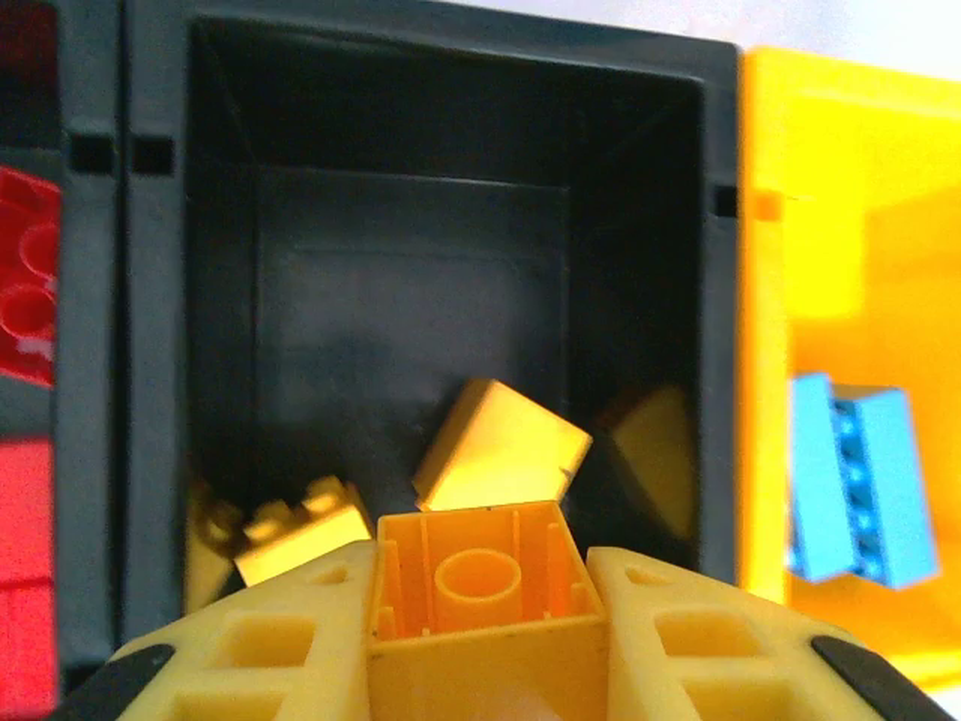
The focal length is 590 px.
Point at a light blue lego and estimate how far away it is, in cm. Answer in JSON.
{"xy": [873, 416], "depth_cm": 18.8}
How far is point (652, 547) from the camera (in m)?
0.14
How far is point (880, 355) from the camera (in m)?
0.21
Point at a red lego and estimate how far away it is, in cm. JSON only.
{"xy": [27, 199], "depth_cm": 14.5}
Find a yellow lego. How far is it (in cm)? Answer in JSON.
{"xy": [502, 449], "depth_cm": 16.1}
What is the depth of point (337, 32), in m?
0.11
